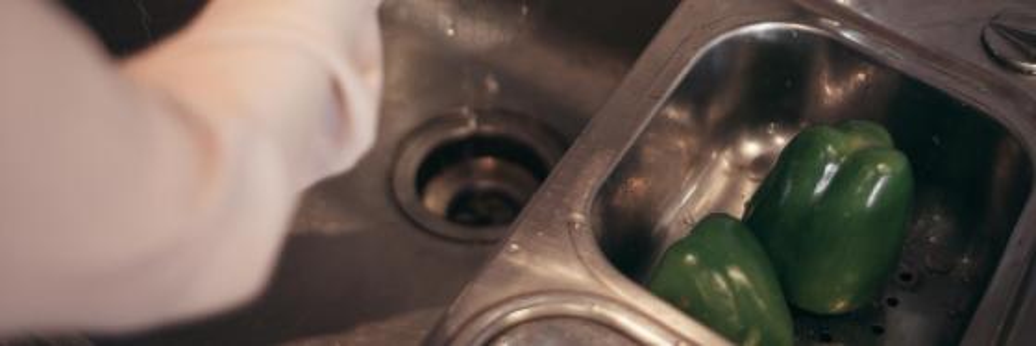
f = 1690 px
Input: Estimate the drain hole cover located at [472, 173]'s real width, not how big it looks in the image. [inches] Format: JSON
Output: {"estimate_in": 4.3}
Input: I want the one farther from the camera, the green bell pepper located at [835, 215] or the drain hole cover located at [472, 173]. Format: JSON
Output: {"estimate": "drain hole cover"}
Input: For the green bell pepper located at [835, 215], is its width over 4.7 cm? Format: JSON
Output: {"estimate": true}
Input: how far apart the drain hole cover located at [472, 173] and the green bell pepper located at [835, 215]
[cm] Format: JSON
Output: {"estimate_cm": 29.9}
